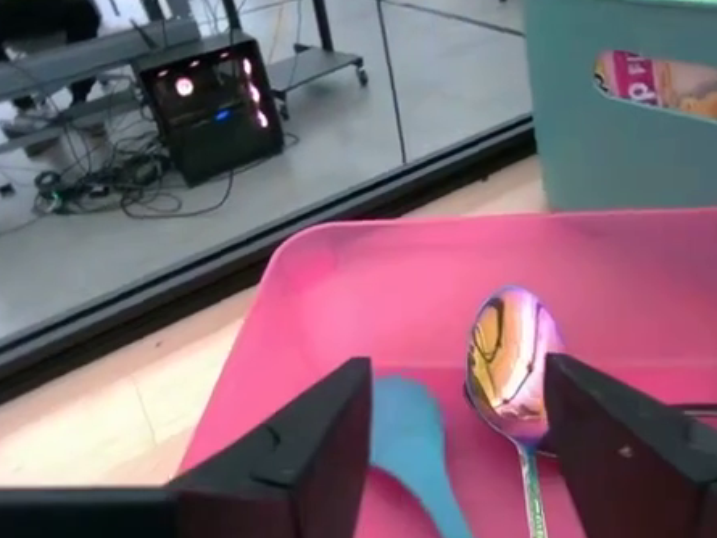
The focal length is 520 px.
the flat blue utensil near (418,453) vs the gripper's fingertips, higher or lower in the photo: lower
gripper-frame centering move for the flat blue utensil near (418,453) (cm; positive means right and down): [-1, 6]
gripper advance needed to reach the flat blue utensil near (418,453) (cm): 5
